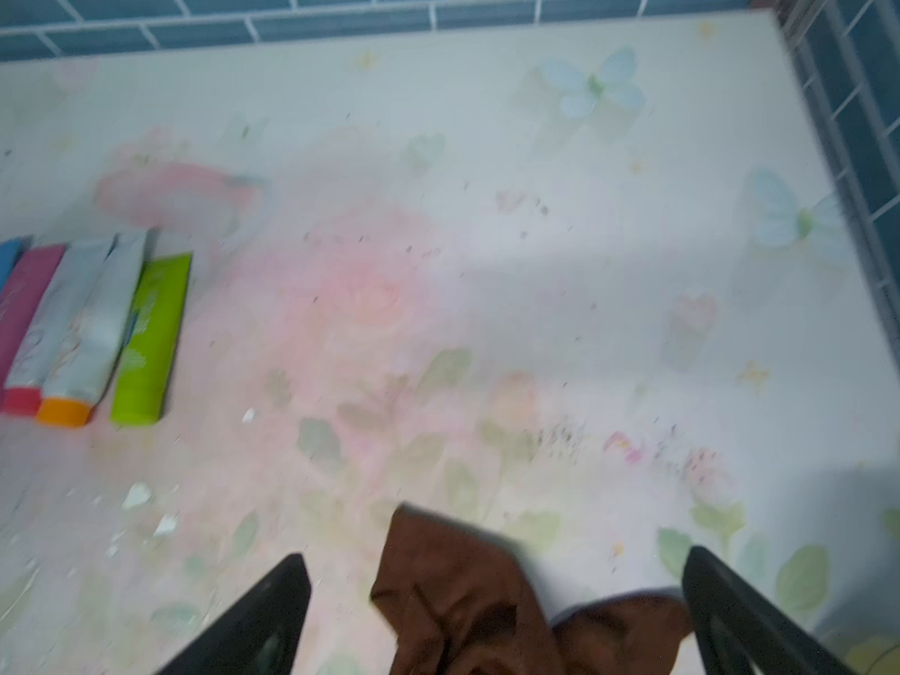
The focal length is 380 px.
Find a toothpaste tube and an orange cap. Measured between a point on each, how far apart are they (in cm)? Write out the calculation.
Toothpaste tube: pixel (77, 381), depth ≈ 32.0 cm
Orange cap: pixel (62, 411), depth ≈ 31.4 cm
Difference across the image ≈ 2.4 cm
Depth difference = 32.0 - 31.4 = 0.6 cm
Straight-line distance = √(difference across the image² + depth difference²) = √(2.4² + 0.6²) = 2.5 cm
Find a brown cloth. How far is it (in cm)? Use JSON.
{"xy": [452, 594], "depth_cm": 27.8}
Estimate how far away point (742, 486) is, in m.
0.298
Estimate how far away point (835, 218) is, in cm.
36.4
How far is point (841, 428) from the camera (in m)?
0.308
